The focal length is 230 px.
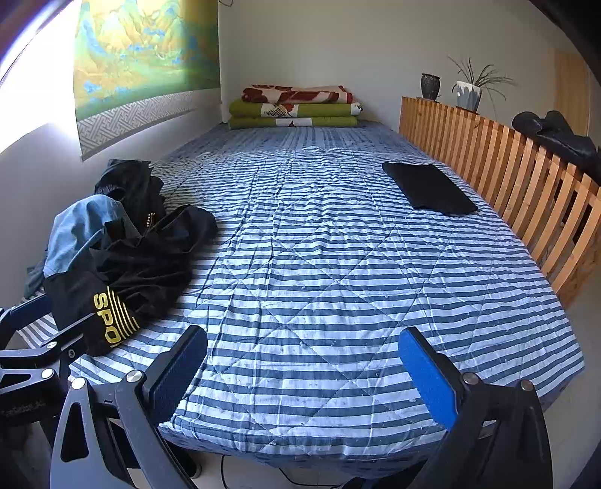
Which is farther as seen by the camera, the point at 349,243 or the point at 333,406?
the point at 349,243

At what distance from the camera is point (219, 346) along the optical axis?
10.13 inches

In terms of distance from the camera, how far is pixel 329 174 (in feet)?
2.06

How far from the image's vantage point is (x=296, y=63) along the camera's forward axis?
1379 mm

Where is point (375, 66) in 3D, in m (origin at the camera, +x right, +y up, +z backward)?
(0.613, 1.592, -1.339)

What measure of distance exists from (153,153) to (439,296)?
129.0 centimetres

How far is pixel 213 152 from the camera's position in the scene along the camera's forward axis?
3.110 feet

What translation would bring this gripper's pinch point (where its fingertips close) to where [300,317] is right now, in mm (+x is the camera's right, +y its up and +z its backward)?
(-2, -37, -161)

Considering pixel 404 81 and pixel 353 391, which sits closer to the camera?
pixel 353 391

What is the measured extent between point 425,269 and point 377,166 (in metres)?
0.49

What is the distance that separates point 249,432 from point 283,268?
0.788 ft

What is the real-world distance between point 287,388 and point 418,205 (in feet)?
1.55

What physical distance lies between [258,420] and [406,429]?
15.2 centimetres

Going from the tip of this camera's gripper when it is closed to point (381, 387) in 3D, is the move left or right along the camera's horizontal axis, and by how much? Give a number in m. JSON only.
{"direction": "right", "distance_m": 0.086}

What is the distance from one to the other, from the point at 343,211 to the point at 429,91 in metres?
1.25

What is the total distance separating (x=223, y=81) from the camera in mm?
1464

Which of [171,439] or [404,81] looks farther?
[404,81]

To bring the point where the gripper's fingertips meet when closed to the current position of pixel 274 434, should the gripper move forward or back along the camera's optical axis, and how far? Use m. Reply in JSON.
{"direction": "forward", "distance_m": 0.046}

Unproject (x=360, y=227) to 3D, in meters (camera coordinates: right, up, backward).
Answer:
(0.114, 0.062, -0.435)

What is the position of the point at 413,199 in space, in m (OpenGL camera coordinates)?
(0.270, 0.146, -0.498)

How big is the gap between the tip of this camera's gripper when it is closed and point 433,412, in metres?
0.09

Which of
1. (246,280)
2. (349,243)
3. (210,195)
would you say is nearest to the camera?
(246,280)

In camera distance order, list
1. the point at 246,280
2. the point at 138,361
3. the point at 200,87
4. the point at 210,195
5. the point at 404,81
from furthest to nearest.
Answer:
the point at 404,81 → the point at 200,87 → the point at 210,195 → the point at 246,280 → the point at 138,361

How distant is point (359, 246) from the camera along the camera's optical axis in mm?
390

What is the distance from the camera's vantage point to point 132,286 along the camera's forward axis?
26.8 cm

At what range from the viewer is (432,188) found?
20.93 inches

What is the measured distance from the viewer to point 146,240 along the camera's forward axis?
12.17 inches
